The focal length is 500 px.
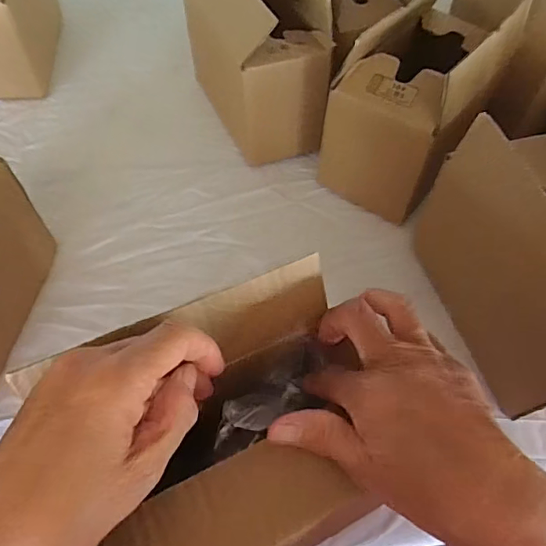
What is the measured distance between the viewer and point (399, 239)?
473 mm

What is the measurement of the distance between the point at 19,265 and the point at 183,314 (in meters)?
0.21

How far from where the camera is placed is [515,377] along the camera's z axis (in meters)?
0.36

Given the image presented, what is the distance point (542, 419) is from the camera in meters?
0.38

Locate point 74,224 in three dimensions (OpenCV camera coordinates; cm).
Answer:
(-18.4, -4.5, 47.1)

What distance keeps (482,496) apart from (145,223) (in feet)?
1.23

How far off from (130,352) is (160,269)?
0.25 meters

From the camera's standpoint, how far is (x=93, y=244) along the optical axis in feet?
1.51

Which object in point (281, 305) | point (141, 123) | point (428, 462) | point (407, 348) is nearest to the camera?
point (428, 462)

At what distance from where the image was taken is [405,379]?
0.23 m

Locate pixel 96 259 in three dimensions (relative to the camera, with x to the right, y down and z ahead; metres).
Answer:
(-0.156, -0.012, 0.451)

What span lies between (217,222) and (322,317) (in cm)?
21.9

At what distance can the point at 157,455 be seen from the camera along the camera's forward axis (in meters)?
0.21

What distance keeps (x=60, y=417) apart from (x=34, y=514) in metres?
0.03

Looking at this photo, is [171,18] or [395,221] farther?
[171,18]

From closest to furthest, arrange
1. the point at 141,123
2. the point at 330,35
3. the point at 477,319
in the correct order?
the point at 477,319 < the point at 330,35 < the point at 141,123

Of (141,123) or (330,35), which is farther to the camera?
(141,123)

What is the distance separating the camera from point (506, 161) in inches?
11.75

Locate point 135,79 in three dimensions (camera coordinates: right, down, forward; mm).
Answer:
(-167, -236, 613)

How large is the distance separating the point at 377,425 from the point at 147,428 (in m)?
0.10

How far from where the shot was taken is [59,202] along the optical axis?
0.49 meters

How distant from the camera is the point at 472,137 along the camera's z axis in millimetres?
325

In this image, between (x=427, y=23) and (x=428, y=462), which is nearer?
(x=428, y=462)
